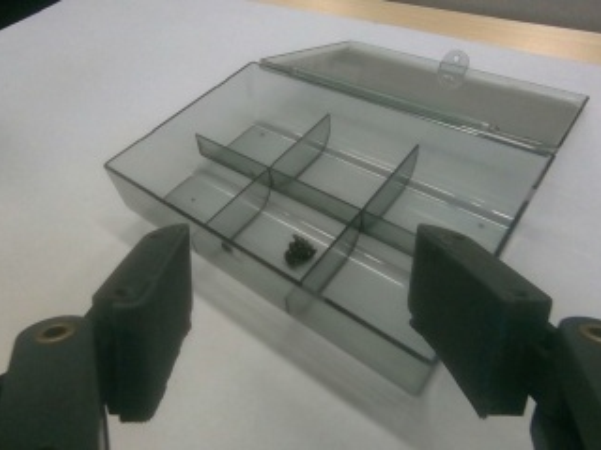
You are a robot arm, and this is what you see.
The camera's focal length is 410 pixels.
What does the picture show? An open, clear plastic box with compartments sits on a white surface between two dark gripper fingers, with a small dark clump inside one compartment.
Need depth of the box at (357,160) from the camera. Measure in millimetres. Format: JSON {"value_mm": 263}
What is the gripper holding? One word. Nothing
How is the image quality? The image is evenly lit but somewhat soft and grainy.
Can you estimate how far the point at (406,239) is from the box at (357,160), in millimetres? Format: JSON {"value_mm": 78}
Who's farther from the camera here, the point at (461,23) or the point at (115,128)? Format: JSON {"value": "point at (461,23)"}
